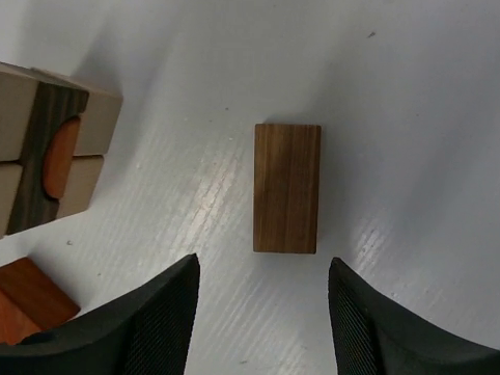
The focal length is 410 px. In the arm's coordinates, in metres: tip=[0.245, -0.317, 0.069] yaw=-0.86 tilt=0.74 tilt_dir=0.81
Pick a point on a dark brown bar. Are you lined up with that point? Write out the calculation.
Dark brown bar: pixel (286, 187)
Spot straight below the gripper: (274, 239)
Gap right in the picture ≈ 0.005 m
Gap up in the picture ≈ 0.025 m
Picture right, in the arm's axes = (cos(yaw), sin(yaw)) = (cos(-0.86), sin(-0.86)) = (0.652, -0.758)
Picture up, in the arm's axes = (-sin(yaw), cos(yaw)) = (0.758, 0.652)
Move = gap right × picture right + gap up × picture up = 0.005 × (0.652, -0.758) + 0.025 × (0.758, 0.652) = (0.022, 0.013) m
Goal = tip + move = (0.245, -0.317) + (0.022, 0.013) = (0.267, -0.304) m
Length of the move = √(0.022² + 0.013²) = 0.026 m
Lined up (within 0.02 m)? 0.026 ≥ 0.02, so no
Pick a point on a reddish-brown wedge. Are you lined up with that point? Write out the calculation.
Reddish-brown wedge: pixel (25, 297)
Spot straight below the gripper: (274, 239)
Gap right in the picture ≈ -0.121 m
Gap up in the picture ≈ -0.030 m
Picture right, in the arm's axes = (cos(yaw), sin(yaw)) = (cos(-0.86), sin(-0.86)) = (0.652, -0.758)
Picture up, in the arm's axes = (-sin(yaw), cos(yaw)) = (0.758, 0.652)
Move = gap right × picture right + gap up × picture up = -0.121 × (0.652, -0.758) + (-0.030) × (0.758, 0.652) = (-0.102, 0.072) m
Goal = tip + move = (0.245, -0.317) + (-0.102, 0.072) = (0.143, -0.245) m
Length of the move = √((-0.102)² + 0.072²) = 0.125 m
Lined up (within 0.02 m)? 0.125 ≥ 0.02, so no
